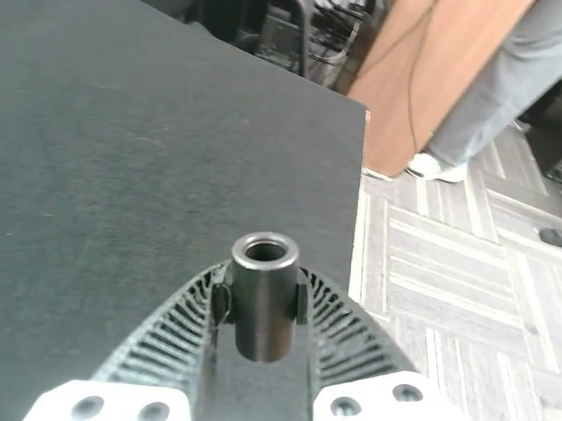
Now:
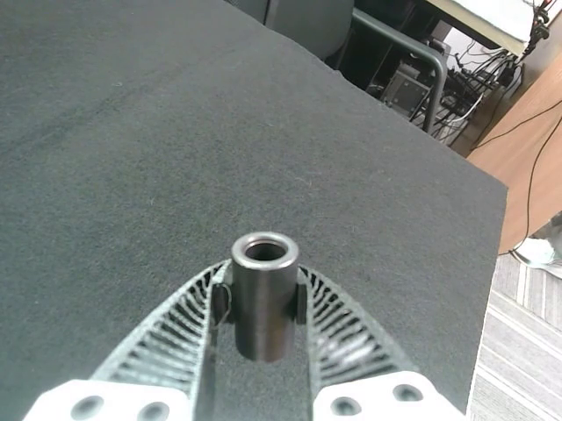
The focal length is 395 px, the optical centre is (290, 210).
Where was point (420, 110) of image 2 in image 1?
[297, 52]
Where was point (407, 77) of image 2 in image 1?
[278, 20]
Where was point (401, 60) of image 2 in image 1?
[269, 3]
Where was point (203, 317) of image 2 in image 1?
on the gripper
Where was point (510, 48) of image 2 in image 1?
out of view
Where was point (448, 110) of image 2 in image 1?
[325, 48]
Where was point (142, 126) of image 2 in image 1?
out of view
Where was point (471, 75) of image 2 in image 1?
[340, 9]
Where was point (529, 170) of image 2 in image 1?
[406, 91]
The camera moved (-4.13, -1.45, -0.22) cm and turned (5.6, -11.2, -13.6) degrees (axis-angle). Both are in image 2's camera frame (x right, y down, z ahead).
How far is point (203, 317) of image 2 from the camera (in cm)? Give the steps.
Match in image 1: it moves with the camera, so can't triangulate
Depth: about 10.3 cm
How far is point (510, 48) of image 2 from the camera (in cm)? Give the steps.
Match in image 1: out of view, so can't triangulate
Depth: about 74.3 cm
